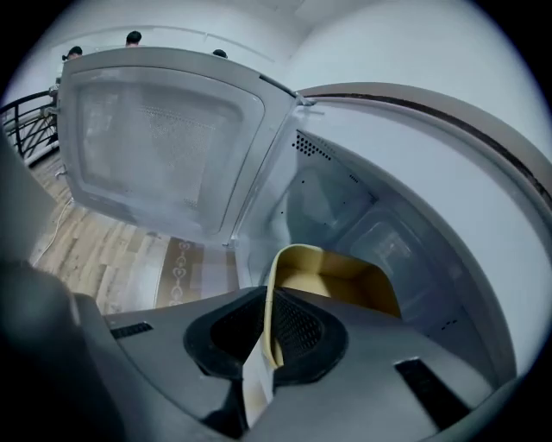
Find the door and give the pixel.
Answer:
[155,139]

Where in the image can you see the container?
(337,279)

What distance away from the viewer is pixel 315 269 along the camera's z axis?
153 millimetres

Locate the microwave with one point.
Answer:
(415, 181)
